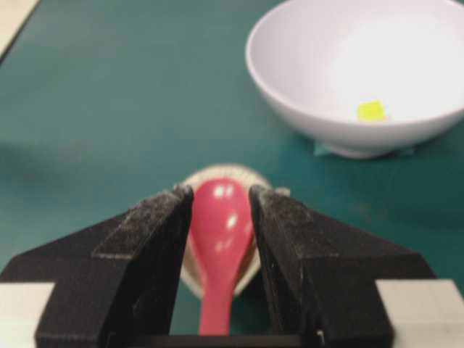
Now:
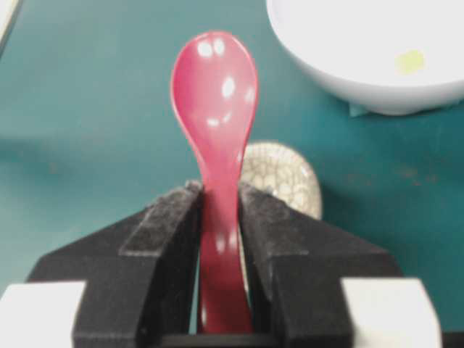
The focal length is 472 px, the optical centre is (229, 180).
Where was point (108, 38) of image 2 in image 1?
[102, 68]
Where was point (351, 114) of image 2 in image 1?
[315, 153]
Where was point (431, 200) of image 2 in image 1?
[380, 233]
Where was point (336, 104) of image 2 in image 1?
[302, 144]
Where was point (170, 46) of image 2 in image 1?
[159, 80]
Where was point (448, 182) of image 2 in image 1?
[397, 219]
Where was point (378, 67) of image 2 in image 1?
[343, 115]
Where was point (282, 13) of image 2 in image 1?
[260, 56]
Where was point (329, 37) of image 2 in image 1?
[302, 83]
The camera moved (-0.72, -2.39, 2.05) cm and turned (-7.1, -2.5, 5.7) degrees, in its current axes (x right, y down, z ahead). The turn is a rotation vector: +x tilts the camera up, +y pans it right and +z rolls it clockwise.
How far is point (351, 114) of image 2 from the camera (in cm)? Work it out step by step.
Same point in image 1: (315, 153)
Lens distortion: small
With the camera's turn undone = (315, 153) rotated by (7.1, 2.5, -5.7) degrees = (332, 83)
Disparity in y = 83 - 114 = -31 px
Pixels from centre = 83 - 180 = -97 px
Depth = (focal length * move down - pixels from centre * move ahead) / disparity = (472 * (-2.39) - (-97) * 2.05) / (-31) = (-1128.08 - (-198.85)) / (-31) = -929.23 / (-31) = 30.0 cm
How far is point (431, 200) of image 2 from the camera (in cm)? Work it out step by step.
Same point in image 1: (380, 233)
Lens distortion: small
With the camera's turn undone = (380, 233) rotated by (7.1, 2.5, -5.7) degrees = (404, 158)
Disparity in y = 158 - 200 = -42 px
Pixels from centre = 158 - 180 = -22 px
Depth = (focal length * move down - pixels from centre * move ahead) / disparity = (472 * (-2.39) - (-22) * 2.05) / (-42) = (-1128.08 - (-45.1)) / (-42) = -1082.98 / (-42) = 25.8 cm
